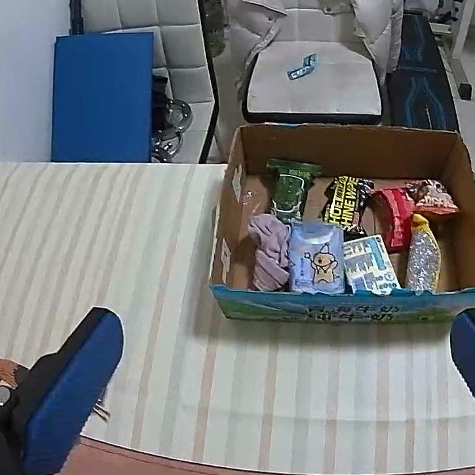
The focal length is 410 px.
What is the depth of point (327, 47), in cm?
130.1
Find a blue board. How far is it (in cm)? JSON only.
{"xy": [102, 96], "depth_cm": 95.0}
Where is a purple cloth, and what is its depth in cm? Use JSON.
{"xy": [270, 250], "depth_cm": 50.1}
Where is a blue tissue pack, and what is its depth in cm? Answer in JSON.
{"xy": [316, 260], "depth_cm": 48.8}
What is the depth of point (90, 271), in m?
0.513
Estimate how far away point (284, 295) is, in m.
0.408
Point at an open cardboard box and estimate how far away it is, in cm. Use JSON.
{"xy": [472, 201], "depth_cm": 48.1}
